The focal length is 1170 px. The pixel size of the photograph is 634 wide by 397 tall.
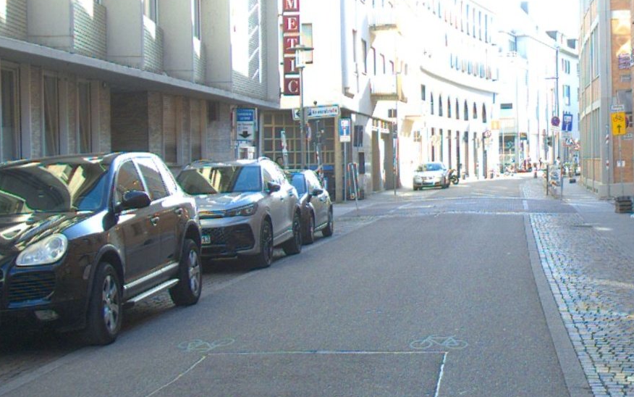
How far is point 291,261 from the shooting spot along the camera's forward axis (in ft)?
61.8

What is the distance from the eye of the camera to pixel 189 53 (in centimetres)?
2548

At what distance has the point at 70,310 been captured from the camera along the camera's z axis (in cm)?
1026

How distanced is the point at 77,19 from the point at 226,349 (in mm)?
10170

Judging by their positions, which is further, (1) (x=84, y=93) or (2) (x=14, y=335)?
(1) (x=84, y=93)

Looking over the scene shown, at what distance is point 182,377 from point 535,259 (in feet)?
32.1

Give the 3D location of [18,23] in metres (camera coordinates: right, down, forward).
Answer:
(-4.35, -2.45, 17.75)

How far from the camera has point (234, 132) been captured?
29977 mm

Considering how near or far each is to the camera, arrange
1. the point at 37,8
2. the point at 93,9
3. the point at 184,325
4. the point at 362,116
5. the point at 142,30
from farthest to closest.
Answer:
1. the point at 362,116
2. the point at 142,30
3. the point at 93,9
4. the point at 37,8
5. the point at 184,325

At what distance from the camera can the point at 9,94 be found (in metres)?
18.4

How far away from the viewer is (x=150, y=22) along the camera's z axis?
76.4 ft

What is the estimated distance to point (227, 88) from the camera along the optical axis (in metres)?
29.1

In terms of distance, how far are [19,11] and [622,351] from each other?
11.6 m

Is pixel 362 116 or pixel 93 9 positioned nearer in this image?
pixel 93 9

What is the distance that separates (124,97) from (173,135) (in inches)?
74.4

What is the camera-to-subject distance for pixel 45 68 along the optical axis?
18.9m

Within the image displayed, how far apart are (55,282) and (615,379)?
4.82m

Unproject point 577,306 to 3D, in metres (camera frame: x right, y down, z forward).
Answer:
(2.73, 1.08, 12.07)

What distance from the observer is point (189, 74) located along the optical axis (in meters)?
25.5

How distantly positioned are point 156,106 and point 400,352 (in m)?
16.8

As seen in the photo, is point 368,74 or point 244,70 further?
point 368,74

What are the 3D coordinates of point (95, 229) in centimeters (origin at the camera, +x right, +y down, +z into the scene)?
(-193, 25, 1064)

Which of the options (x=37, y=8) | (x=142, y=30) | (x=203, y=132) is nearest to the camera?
(x=37, y=8)
